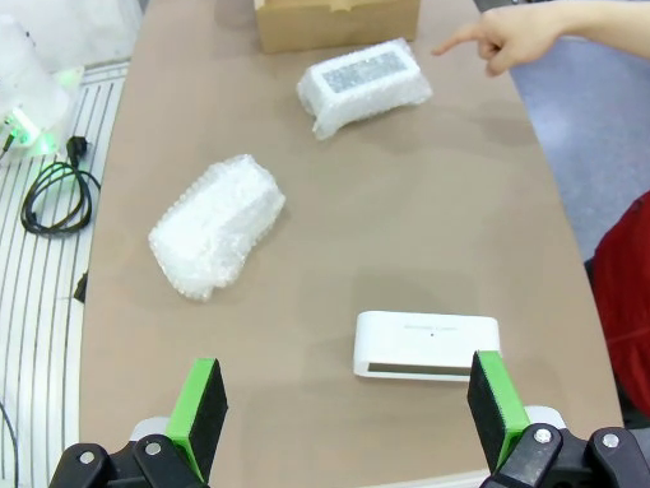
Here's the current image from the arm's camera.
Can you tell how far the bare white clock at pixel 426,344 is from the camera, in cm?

40 centimeters

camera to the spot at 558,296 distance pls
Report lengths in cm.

49 centimeters

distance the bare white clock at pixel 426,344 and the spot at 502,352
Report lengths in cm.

12 centimeters

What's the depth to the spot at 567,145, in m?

1.77 meters

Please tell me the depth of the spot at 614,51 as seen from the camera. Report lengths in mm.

2069 millimeters

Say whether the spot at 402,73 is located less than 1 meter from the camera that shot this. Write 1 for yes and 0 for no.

1

